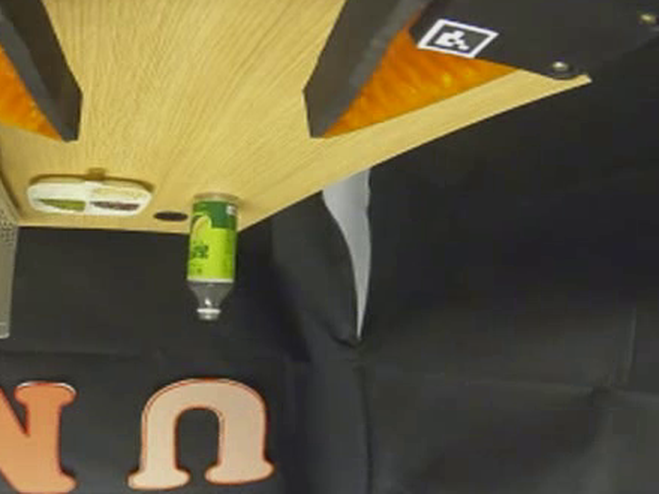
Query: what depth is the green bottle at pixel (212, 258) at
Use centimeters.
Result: 63
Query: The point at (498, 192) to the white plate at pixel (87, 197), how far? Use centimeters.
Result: 72
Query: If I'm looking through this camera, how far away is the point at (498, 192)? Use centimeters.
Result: 89
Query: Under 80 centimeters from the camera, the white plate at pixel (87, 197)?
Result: yep
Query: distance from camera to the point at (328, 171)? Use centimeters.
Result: 58
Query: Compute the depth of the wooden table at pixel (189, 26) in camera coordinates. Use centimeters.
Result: 27
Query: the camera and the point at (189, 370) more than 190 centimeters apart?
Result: nope
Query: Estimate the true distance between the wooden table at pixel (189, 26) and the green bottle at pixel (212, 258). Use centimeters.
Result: 41
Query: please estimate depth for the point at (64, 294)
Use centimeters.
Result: 84
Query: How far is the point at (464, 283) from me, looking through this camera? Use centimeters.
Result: 93
